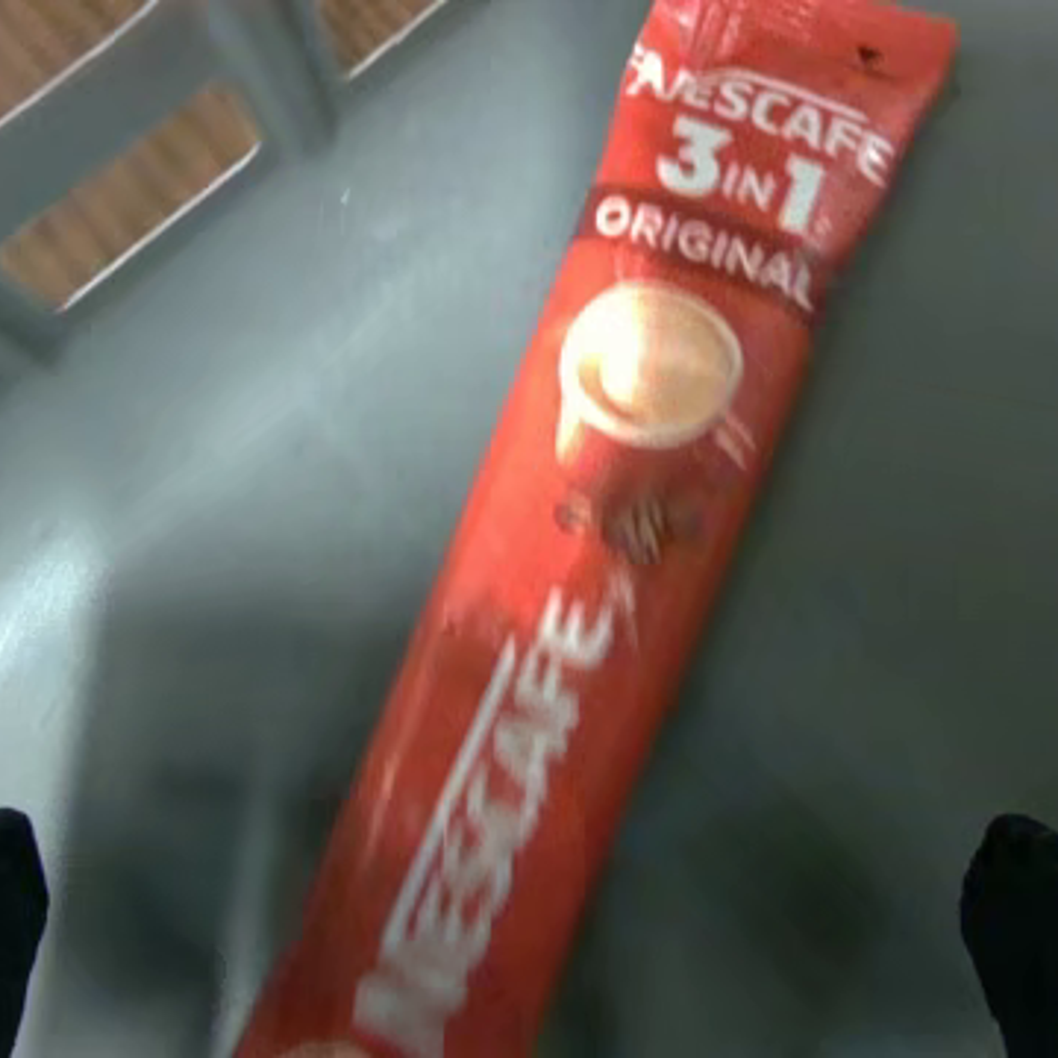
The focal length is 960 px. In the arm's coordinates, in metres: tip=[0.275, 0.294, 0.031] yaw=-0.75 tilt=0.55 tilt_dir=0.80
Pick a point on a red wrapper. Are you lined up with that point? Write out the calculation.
Red wrapper: pixel (780, 89)
Spot straight below the gripper: (487, 867)
Error right in the image ≈ 0.030 m
Error up in the image ≈ 0.080 m
Image right, in the arm's axes = (cos(yaw), sin(yaw)) = (cos(-0.75), sin(-0.75)) = (0.732, -0.682)
Image up, in the arm's axes = (-sin(yaw), cos(yaw)) = (0.682, 0.732)
Move = error right × image right + error up × image up = 0.030 × (0.732, -0.682) + 0.080 × (0.682, 0.732) = (0.077, 0.038) m
Target = tip + move = (0.275, 0.294) + (0.077, 0.038) = (0.352, 0.332) m
Length of the move = √(0.077² + 0.038²) = 0.086 m
Lined up (within 0.02 m)? 0.086 ≥ 0.02, so no
